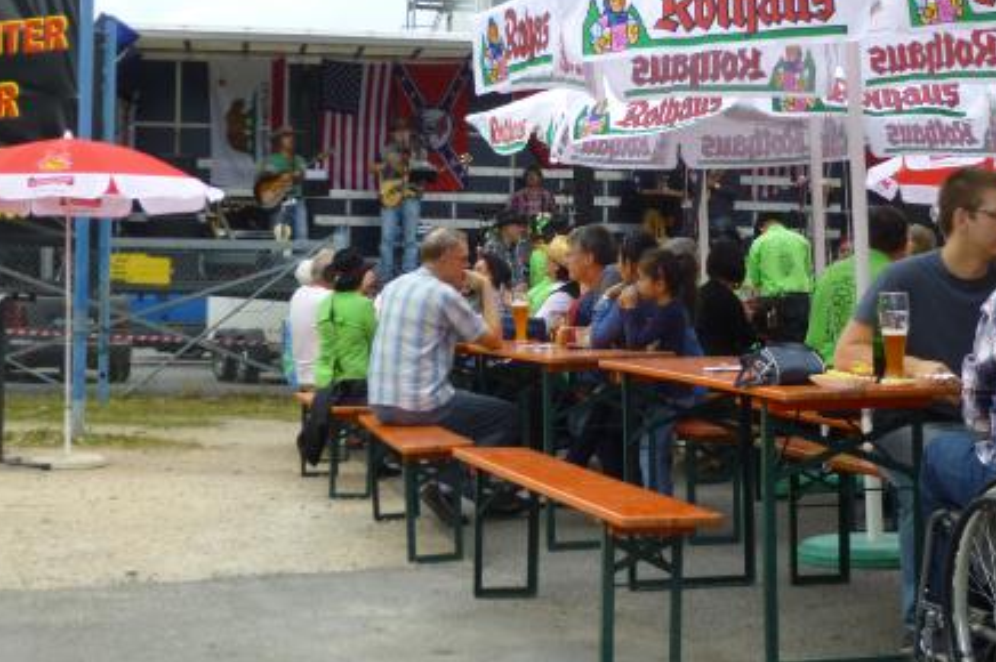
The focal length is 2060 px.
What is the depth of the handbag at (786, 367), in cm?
560.0
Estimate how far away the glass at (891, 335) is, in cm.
572.0
